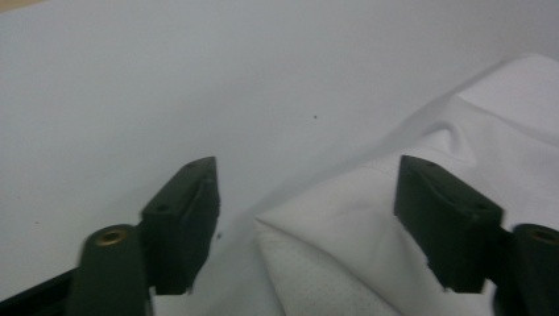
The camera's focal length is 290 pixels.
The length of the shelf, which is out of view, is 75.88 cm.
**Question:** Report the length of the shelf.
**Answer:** The shelf is 75.88 cm long.

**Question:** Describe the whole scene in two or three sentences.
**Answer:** A rumpled piece of white fabric lies on a plain, pale surface marked with a few tiny dark specks. Two dark gripper fingers reach in from the bottom of the view, one on each side of the fabric's pointed corner.

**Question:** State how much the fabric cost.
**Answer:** Can't tell from the photo.

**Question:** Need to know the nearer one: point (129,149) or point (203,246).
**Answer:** Point (203,246).

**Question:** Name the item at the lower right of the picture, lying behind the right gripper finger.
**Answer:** White fabric

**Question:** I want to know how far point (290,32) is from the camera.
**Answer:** 0.206m.

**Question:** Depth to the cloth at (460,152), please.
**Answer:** 0.163m.

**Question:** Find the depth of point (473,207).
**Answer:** 0.067m.

